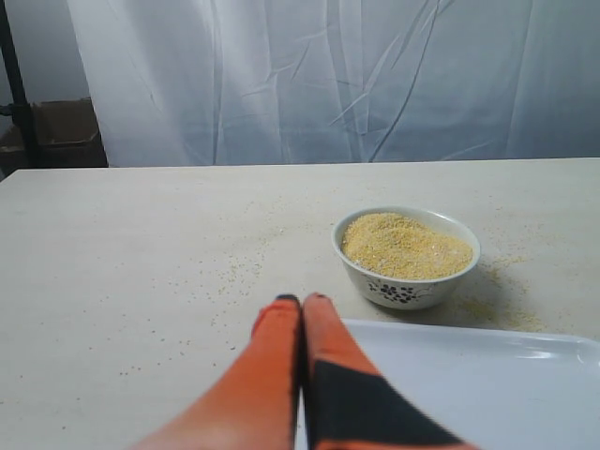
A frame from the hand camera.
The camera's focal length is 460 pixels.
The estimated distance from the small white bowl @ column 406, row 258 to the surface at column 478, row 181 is 289 millimeters.
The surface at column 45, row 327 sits 420 millimeters from the camera.
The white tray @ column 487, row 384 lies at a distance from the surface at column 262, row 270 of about 233 millimeters.
